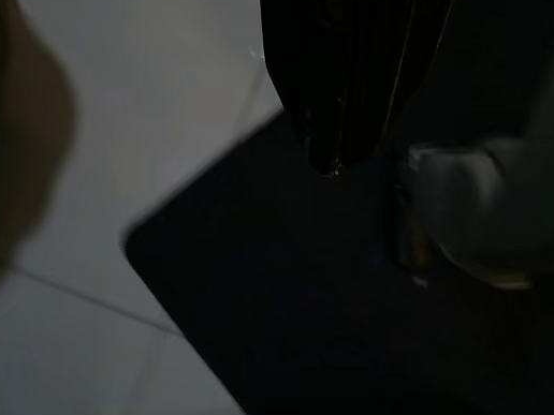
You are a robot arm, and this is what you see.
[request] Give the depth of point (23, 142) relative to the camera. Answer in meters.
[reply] Maybe 0.736 meters.
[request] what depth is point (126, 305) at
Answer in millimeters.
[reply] About 615 millimeters.
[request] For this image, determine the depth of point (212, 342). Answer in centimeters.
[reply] 60.5 centimeters.
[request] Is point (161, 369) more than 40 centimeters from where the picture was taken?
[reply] Yes
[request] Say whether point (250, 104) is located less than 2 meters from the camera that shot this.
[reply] Yes
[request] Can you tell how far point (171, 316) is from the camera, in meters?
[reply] Depth: 0.608 meters.
